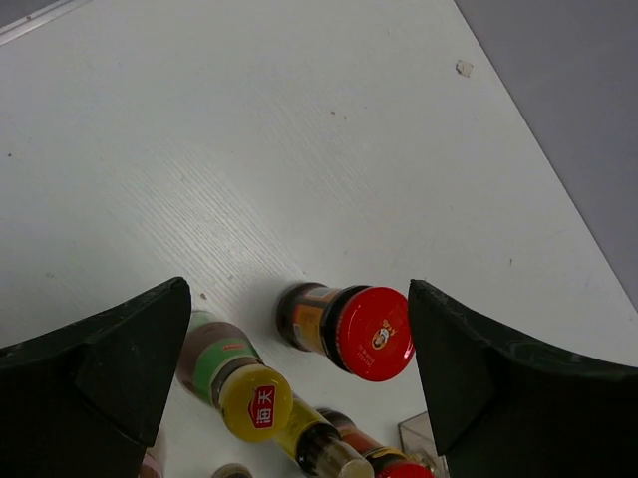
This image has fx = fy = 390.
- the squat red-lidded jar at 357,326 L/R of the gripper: Right
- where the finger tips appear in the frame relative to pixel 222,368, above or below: Above
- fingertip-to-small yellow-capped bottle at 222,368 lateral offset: Left 3.9cm
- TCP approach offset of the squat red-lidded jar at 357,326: 4.2cm
